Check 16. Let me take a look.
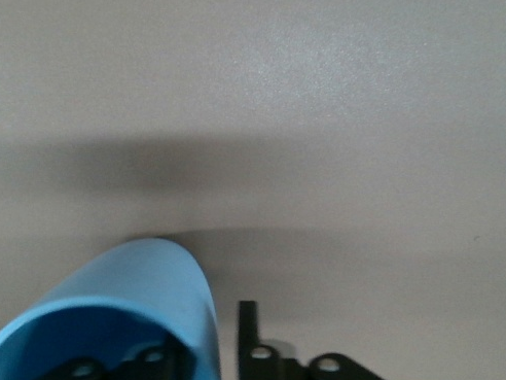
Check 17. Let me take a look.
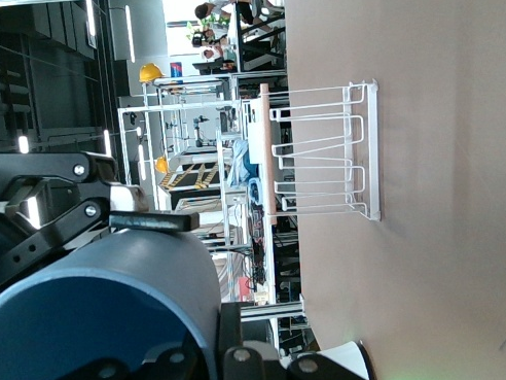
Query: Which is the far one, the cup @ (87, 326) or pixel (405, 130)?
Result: pixel (405, 130)
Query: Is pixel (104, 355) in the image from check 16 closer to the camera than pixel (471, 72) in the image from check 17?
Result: yes
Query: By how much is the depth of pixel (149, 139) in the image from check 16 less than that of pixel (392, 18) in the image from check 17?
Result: 369mm
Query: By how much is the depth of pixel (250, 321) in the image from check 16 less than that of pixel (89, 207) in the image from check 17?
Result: 76mm
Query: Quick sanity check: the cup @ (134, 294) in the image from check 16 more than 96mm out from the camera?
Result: yes
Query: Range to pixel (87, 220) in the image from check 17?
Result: 218mm
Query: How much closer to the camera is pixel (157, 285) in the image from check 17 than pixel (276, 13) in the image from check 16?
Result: 67mm
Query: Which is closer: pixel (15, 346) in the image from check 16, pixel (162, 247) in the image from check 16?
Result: pixel (15, 346) in the image from check 16
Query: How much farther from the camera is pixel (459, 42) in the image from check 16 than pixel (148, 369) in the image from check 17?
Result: 81mm
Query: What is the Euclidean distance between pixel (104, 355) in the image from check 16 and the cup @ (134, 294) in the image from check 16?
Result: 82mm
